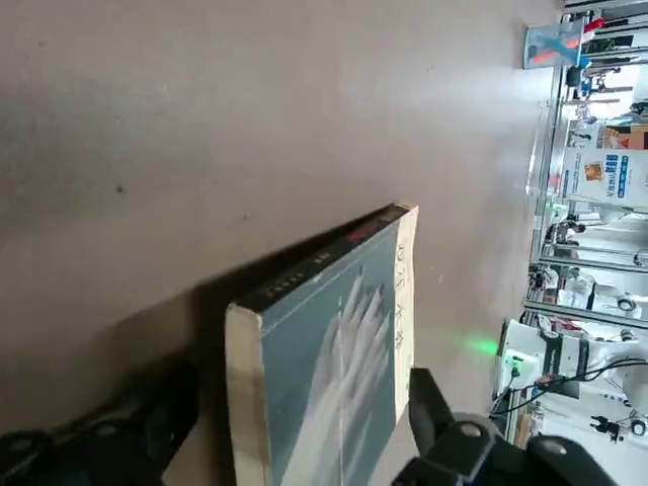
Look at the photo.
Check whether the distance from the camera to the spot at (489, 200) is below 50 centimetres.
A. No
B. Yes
A.
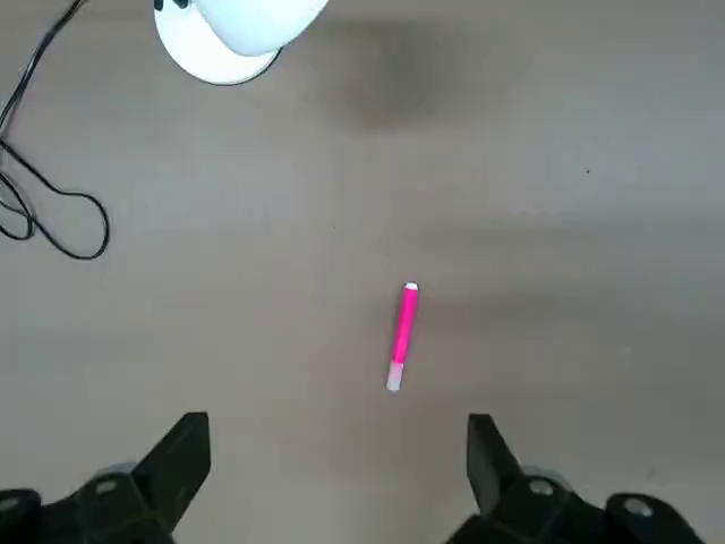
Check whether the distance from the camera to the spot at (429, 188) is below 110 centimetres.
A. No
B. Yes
B.
